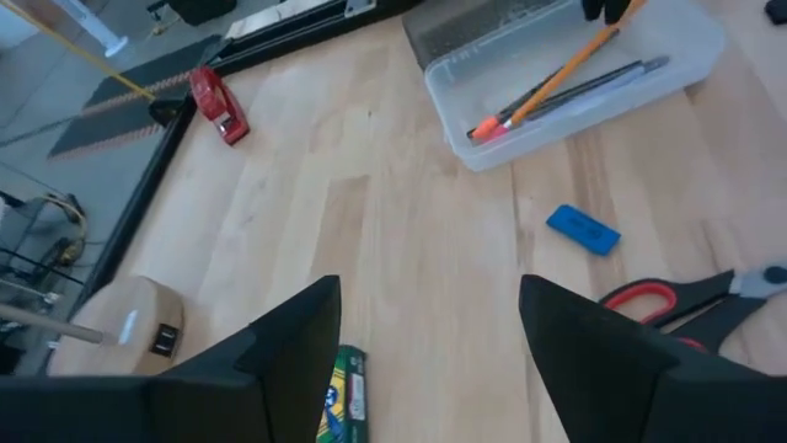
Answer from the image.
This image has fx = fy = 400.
[request] Pushing it away from the image centre, which direction does the red-handled scissors go: left or right?
[reply] Right
[request] Would lifting the red-handled scissors straight up in the picture leave it on the left side of the image?
[reply] No
